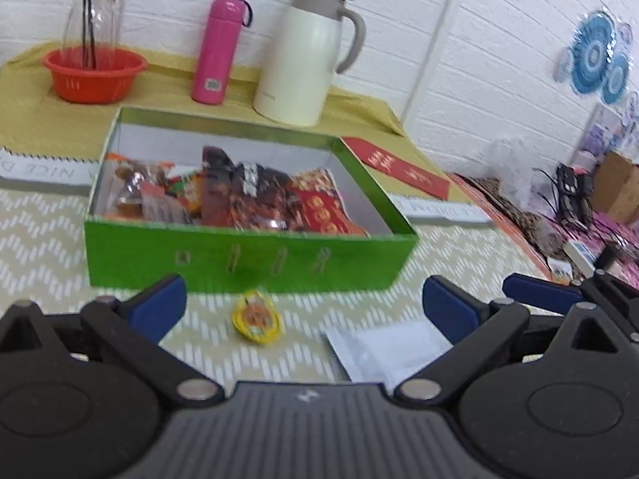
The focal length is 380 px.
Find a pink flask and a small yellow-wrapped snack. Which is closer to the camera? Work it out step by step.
Pink flask: at (219, 51), depth ≈ 62.4 cm
Small yellow-wrapped snack: at (257, 315), depth ≈ 27.0 cm
Compare the depths: 27.0 < 62.4
Answer: small yellow-wrapped snack
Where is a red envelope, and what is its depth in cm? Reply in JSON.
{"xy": [394, 166], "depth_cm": 66.2}
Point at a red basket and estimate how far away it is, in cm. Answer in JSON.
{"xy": [95, 74], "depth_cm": 47.3}
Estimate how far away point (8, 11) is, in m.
0.497
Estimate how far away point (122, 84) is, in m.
0.526
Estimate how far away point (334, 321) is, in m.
0.309
